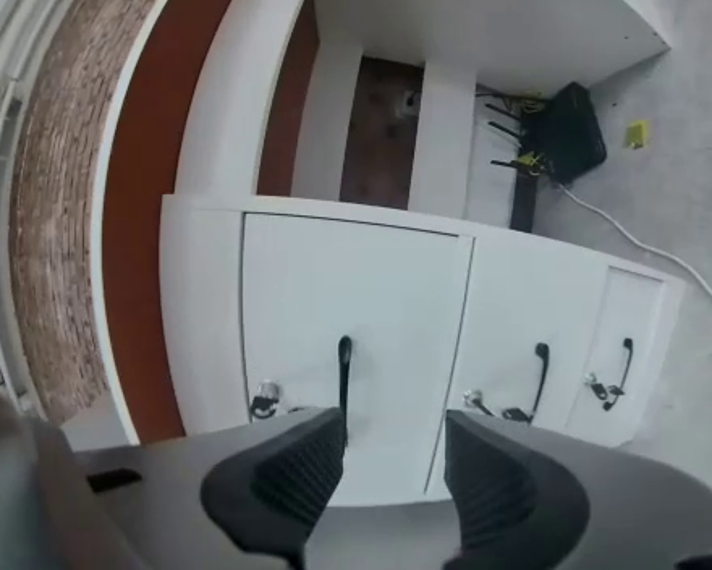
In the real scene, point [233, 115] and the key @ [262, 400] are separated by nine inches, point to point.
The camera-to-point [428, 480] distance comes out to nine inches.
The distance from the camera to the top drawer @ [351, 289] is eight inches.
